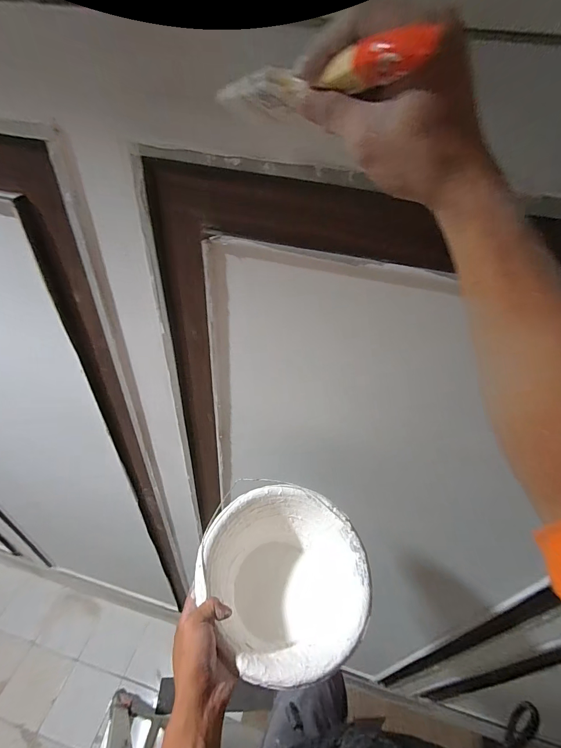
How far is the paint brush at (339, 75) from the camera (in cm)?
23.1
